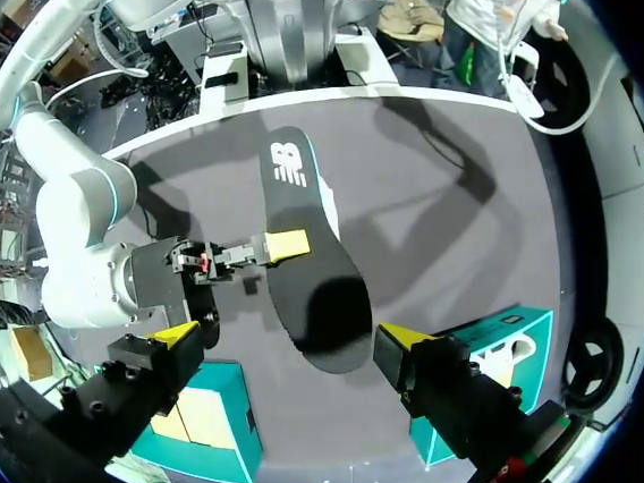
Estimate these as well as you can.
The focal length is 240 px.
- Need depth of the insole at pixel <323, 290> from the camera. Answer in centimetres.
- 22.0 cm
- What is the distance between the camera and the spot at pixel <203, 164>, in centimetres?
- 51.9 cm
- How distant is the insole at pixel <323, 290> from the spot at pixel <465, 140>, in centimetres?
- 61.4 cm
